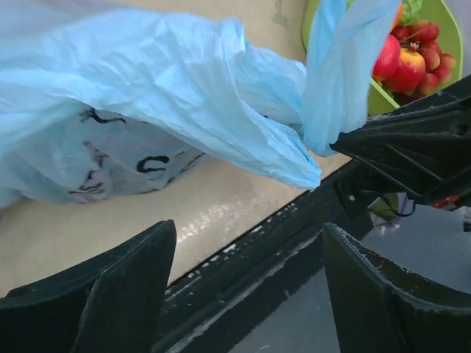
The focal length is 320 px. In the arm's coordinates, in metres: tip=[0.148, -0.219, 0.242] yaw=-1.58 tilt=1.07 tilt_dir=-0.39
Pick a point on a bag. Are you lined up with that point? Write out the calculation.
Bag: at (86, 67)
Spot straight below the gripper: (130, 216)
Error right in the picture ≈ -0.066 m
Error up in the picture ≈ 0.078 m
Picture right, in the arm's axes = (cos(yaw), sin(yaw)) = (cos(-1.58), sin(-1.58)) = (-0.009, -1.000)
Picture up, in the arm's axes = (-sin(yaw), cos(yaw)) = (1.000, -0.009)
Move = error right × picture right + error up × picture up = -0.066 × (-0.009, -1.000) + 0.078 × (1.000, -0.009) = (0.079, 0.065) m
Target = tip + move = (0.148, -0.219) + (0.079, 0.065) = (0.227, -0.154) m
Distance to move = √(0.079² + 0.065²) = 0.102 m
Lined up (within 0.02 m)? 0.102 ≥ 0.02, so no
